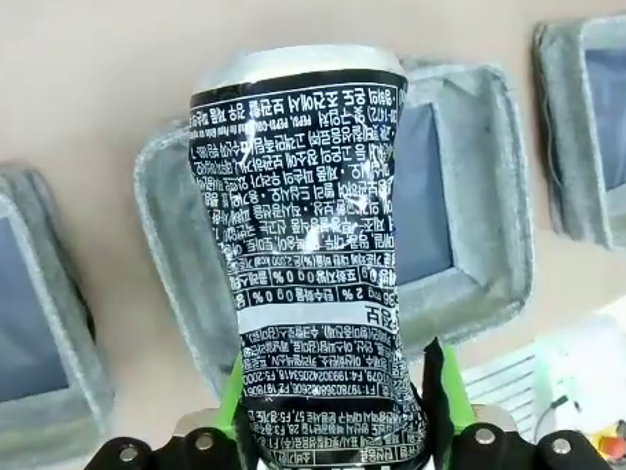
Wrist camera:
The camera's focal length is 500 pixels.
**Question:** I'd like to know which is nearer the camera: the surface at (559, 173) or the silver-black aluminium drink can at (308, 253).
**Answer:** The silver-black aluminium drink can at (308, 253).

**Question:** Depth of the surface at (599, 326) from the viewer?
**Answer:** Approximately 27.7 inches.

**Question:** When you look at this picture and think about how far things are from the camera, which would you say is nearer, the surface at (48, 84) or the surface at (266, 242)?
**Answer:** The surface at (266, 242).

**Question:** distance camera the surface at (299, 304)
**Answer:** Approximately 4.1 inches.

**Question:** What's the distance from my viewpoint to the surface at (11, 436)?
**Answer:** Approximately 14.7 inches.

